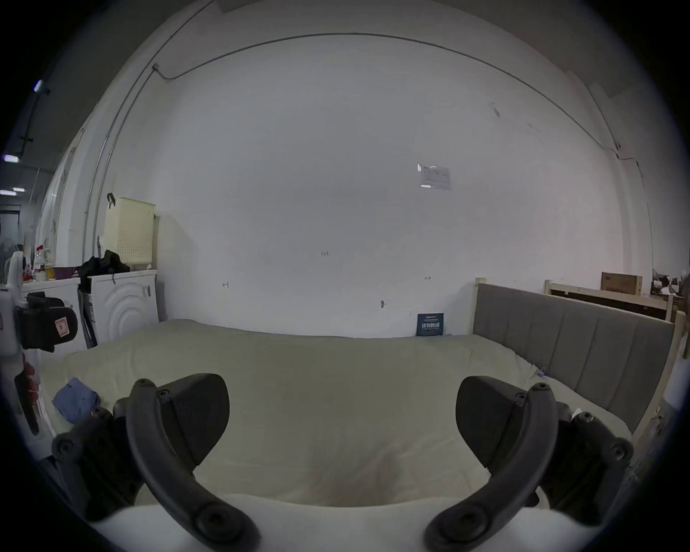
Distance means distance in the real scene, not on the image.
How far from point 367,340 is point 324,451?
30.25 inches

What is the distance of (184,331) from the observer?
0.933 m

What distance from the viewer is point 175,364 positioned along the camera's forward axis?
0.575 m

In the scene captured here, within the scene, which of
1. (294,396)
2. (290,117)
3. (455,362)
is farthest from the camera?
(290,117)

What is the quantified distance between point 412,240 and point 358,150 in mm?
655

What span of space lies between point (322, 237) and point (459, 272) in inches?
34.33

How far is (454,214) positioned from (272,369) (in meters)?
1.304

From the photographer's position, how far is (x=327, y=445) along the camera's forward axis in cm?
36.0

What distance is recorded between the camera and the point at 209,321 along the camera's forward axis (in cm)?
118.6

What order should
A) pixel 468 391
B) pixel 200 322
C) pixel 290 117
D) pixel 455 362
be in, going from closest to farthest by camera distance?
pixel 468 391
pixel 455 362
pixel 290 117
pixel 200 322

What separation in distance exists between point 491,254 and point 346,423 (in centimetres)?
132.8

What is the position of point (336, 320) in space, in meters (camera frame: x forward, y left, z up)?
(1.177, 0.053, -0.256)

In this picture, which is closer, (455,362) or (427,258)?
(455,362)

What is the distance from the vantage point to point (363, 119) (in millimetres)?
1093

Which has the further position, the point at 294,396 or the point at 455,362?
the point at 455,362

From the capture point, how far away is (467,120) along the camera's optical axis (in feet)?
3.540

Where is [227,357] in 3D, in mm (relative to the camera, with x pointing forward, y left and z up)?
(739, 505, -347)

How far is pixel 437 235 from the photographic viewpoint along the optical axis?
114.8 centimetres

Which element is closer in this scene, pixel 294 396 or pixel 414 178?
pixel 294 396

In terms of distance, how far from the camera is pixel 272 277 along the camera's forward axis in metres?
1.166

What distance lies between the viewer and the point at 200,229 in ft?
3.771

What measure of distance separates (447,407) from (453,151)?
1464 mm

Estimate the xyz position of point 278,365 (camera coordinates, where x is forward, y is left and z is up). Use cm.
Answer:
(74.2, 26.6, -35.6)
